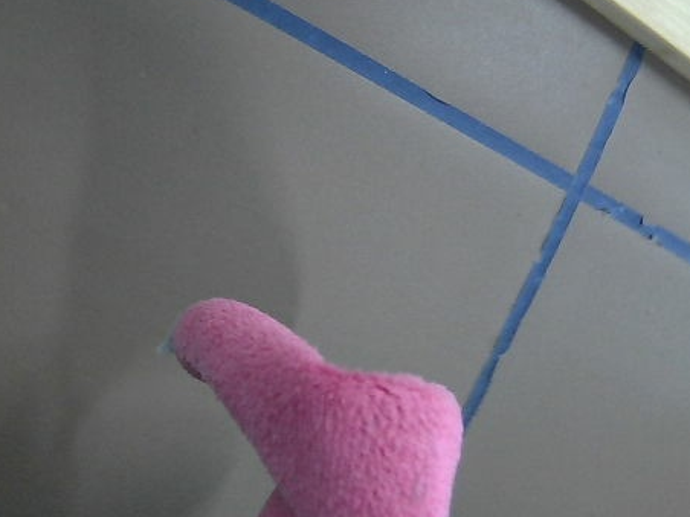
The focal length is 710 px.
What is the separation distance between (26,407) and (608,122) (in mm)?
334

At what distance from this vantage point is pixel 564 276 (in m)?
0.397

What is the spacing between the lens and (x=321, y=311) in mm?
363

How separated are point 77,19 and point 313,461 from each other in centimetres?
25.9

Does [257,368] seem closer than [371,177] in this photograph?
Yes

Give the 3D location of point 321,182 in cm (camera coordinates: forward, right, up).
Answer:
(35.7, -1.2, 3.8)

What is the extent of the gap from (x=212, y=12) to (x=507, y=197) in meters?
0.175

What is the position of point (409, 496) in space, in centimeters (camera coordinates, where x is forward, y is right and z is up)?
(13.3, 1.2, -4.6)

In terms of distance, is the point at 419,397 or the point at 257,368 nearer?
the point at 419,397

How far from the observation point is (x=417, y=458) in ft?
0.449

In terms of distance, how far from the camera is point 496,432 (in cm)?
39.7

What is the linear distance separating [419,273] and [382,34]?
0.122m

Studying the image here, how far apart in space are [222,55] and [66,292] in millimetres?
132

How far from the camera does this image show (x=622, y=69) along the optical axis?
1.294 ft

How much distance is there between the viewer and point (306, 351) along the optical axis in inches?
6.77

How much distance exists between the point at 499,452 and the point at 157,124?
0.254 meters

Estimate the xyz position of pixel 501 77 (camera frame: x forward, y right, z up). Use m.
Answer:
(0.377, 0.082, 0.094)

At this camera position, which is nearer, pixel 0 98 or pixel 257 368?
pixel 257 368

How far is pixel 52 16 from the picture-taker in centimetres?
31.9

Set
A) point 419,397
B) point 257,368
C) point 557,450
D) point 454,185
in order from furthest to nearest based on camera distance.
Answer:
point 557,450, point 454,185, point 257,368, point 419,397

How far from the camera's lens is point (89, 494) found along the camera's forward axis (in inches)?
13.42

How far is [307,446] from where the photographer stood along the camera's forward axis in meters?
0.143

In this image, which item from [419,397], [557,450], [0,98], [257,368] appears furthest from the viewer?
[557,450]
